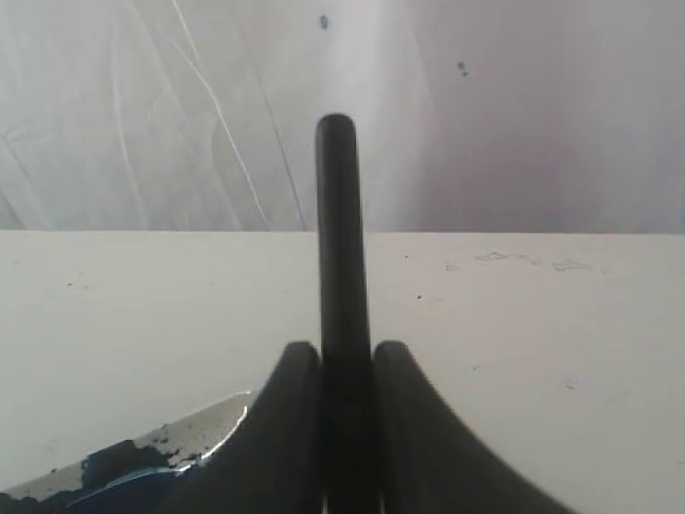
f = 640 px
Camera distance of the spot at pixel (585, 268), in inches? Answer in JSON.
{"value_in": 16.0}
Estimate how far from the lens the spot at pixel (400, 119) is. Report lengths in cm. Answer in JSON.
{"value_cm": 52.8}
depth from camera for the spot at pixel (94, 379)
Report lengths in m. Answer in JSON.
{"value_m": 0.447}
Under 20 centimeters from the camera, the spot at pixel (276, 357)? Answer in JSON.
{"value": false}
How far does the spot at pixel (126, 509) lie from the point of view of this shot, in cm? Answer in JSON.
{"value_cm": 34.0}
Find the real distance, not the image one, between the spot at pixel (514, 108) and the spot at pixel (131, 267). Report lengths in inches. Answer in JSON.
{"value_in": 13.6}
